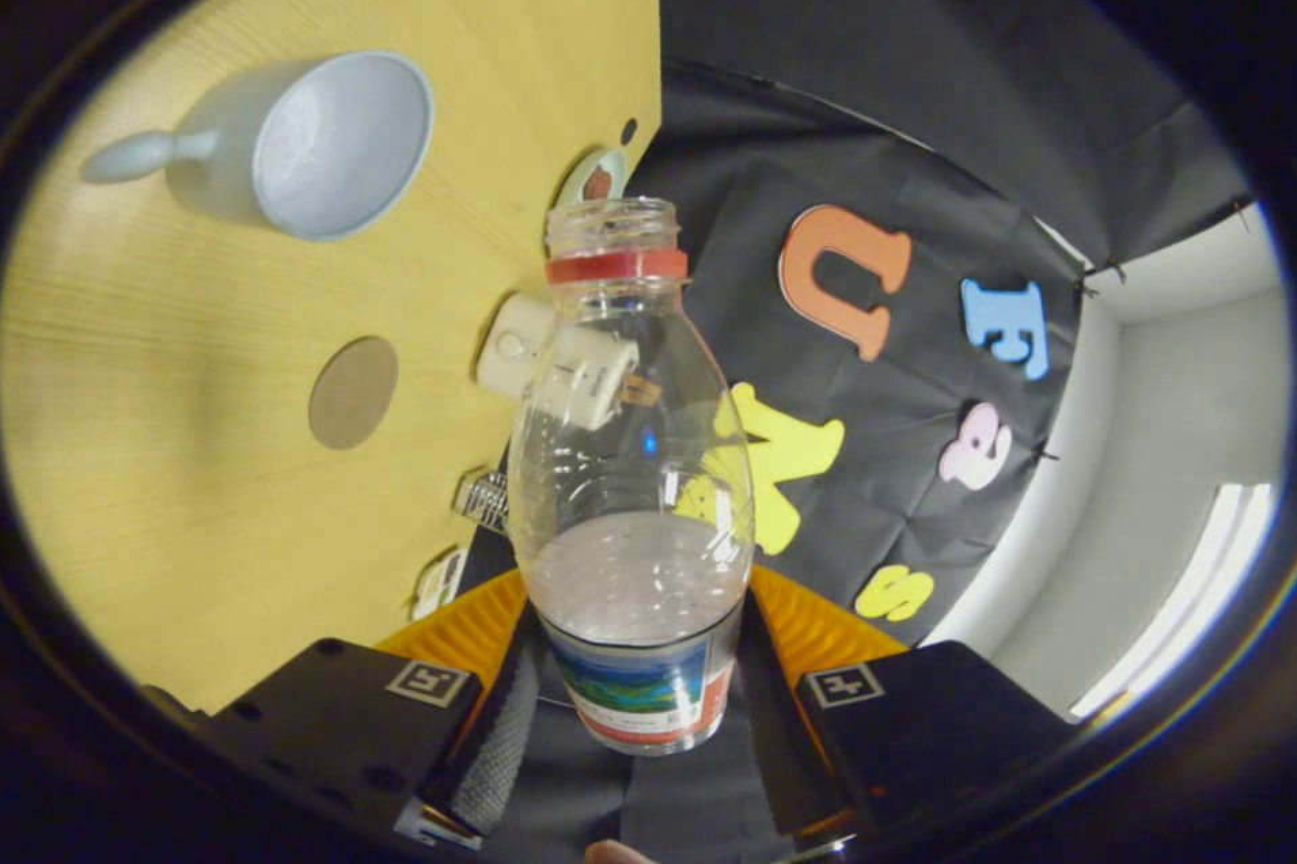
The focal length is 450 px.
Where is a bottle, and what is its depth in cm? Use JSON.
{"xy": [632, 515], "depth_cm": 8.9}
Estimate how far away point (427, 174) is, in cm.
27.2
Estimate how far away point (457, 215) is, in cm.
33.6
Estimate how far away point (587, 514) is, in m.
0.090
